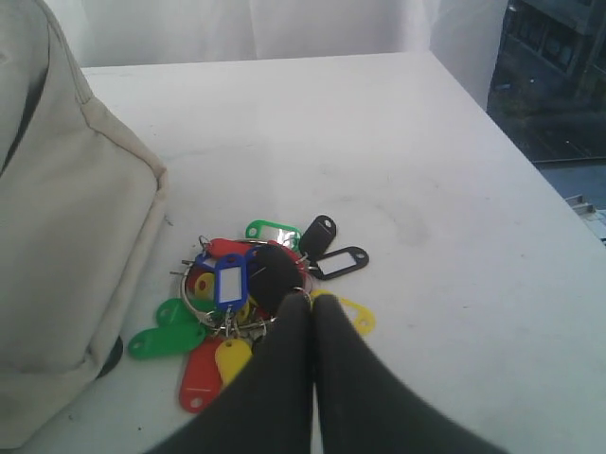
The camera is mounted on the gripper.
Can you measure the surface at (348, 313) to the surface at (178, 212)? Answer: 19 centimeters
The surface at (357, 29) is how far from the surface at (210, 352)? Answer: 63 centimeters
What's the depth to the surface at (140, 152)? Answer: 41 centimeters
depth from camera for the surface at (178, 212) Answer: 42 centimeters
